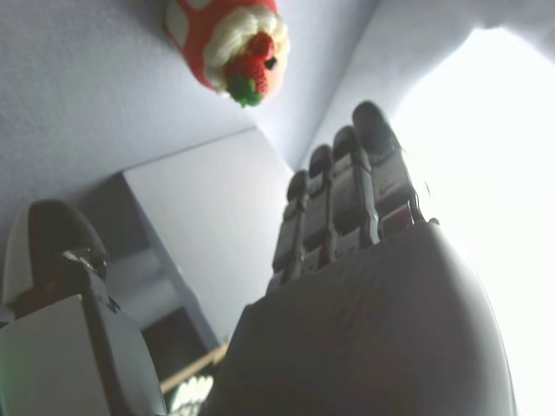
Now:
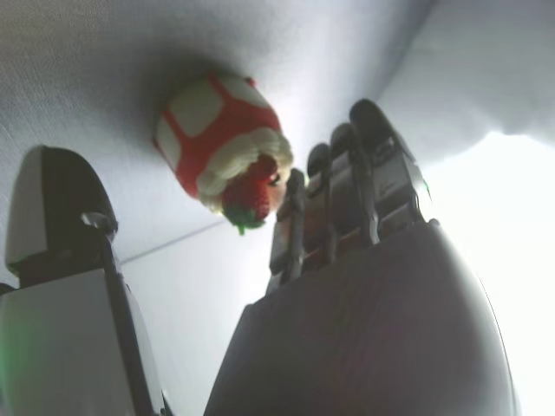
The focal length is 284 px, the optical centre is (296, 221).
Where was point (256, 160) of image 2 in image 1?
[255, 33]
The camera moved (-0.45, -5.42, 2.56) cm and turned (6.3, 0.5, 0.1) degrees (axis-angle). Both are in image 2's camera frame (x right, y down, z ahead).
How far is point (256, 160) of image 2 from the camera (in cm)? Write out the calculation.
Match in image 1: (255, 33)
Lens distortion: small
Without the rotation = (255, 33) rotated by (-6.3, -0.5, -0.1) degrees = (255, 75)
Shift in y = 75 − 160 = -85 px
Pixels from centre = 75 − 221 = -146 px
Depth = (focal length × move down − pixels from centre × move ahead) ÷ shift = (284 × (-5.42) − (-146) × 2.56) ÷ (-85) = (-1539.28 − (-373.76)) ÷ (-85) = -1165.52 ÷ (-85) = 13.7 cm
